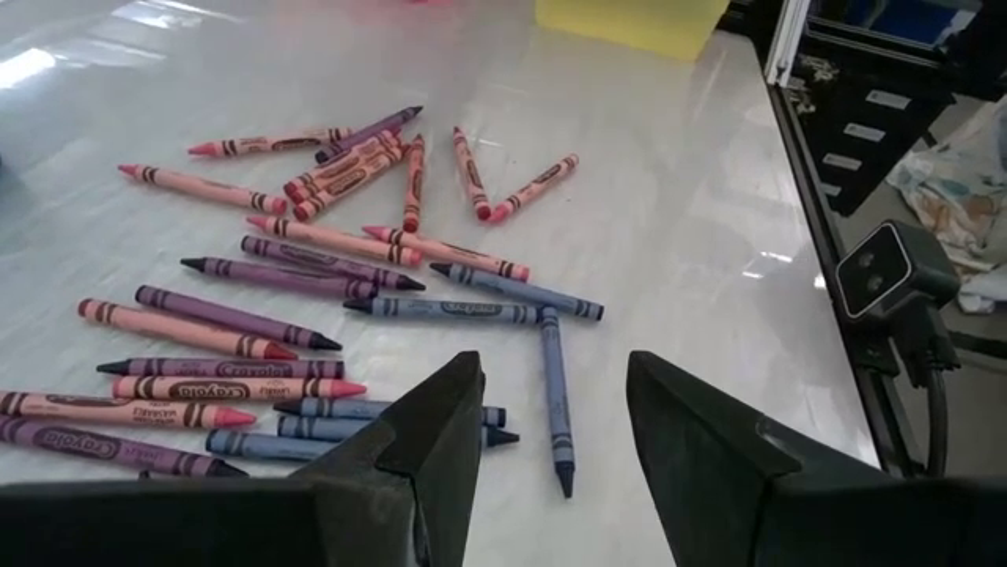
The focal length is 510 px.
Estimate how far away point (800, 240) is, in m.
0.34
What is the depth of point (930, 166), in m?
2.19
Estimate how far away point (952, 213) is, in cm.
201.6
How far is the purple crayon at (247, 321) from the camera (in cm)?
22.6
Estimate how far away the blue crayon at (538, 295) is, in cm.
25.8
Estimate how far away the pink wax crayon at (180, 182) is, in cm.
28.6
